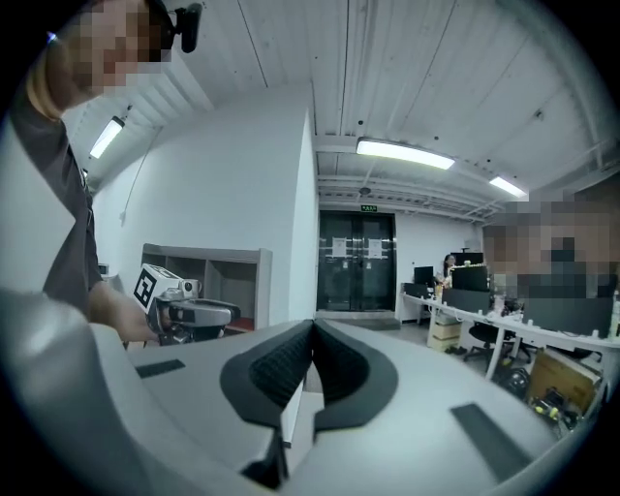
The shelf at 209,275 sits 0.58 meters from the camera.
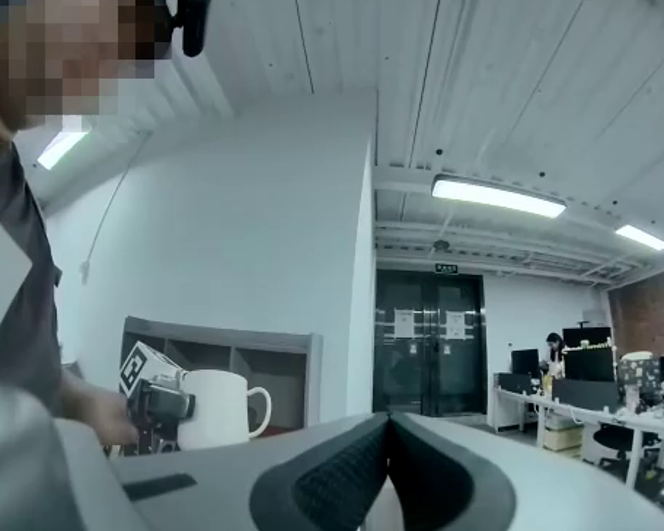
Point 500,211 sits 2.11 meters from the camera.
